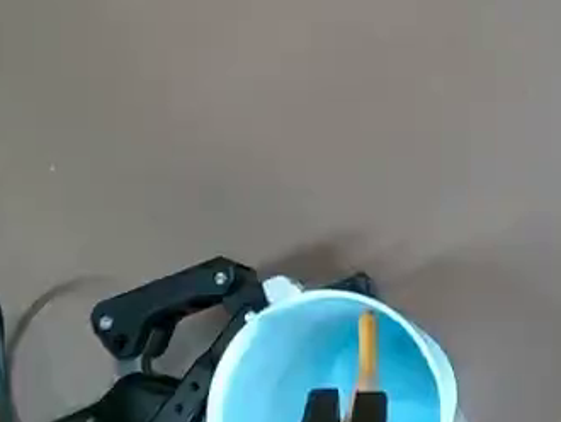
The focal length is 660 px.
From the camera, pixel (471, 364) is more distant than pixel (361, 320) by 0.062 meters.
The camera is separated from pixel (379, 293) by 0.285 meters.
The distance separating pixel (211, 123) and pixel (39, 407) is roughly 0.163 meters.
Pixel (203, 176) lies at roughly 0.327 meters from the camera.
